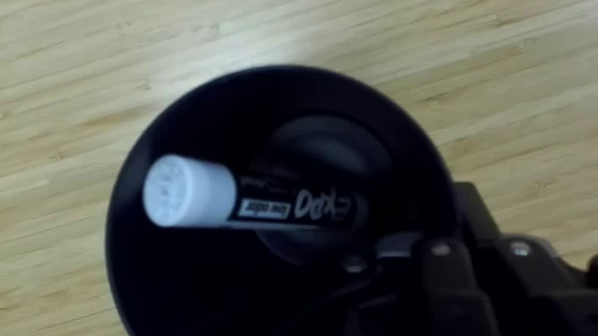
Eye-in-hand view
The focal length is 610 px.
How far off is the cup at [161, 273] from whoever took this picture? Roughly is fine.
19 centimetres
What depth does the camera see the marker at [191, 192] at? Roughly is fine.
16 centimetres
What is the distance between the camera and point [373, 35]? Roughly is fine.
29 centimetres
Hey, which is nearer the camera, point [367, 175] or point [330, 66]?
point [367, 175]
Along the viewing direction, how far away is point [315, 132]? Roughly is fine.
24 centimetres
How far is point [315, 132] from the cup at [161, 273]? Roughly is fine.
8 centimetres
Let me know the depth of point [573, 252]. Roughly is fine.
30 centimetres
